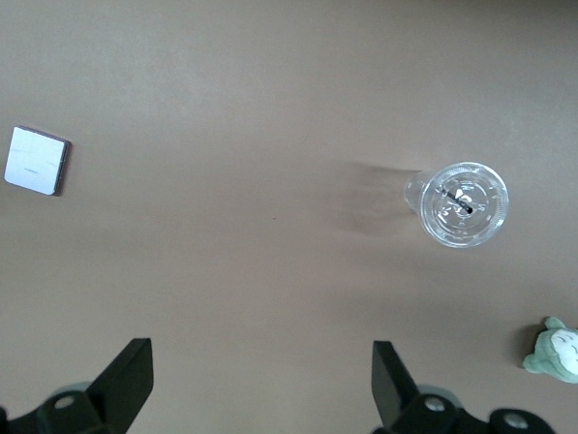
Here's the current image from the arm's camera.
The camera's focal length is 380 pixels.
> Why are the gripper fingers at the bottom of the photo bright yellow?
They are black, not yellow.
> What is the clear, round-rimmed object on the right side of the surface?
It is a transparent cup or glass.
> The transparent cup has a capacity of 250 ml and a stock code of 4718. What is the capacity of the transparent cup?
250 ml.
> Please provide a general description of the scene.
The photo looks down on a plain beige-grey surface with a few widely spaced items on it. A pale square object lies on the left, a transparent cup stands on the right, and a pale green plush toy is partly visible at the right edge. Two black gripper fingers extend into view from the bottom.
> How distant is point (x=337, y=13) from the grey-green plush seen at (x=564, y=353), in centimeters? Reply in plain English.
In the real scene, the grey-green plush seen at (x=564, y=353) and point (x=337, y=13) are separated by 58.6 centimetres, point to point.
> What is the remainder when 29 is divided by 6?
The remainder is 5.
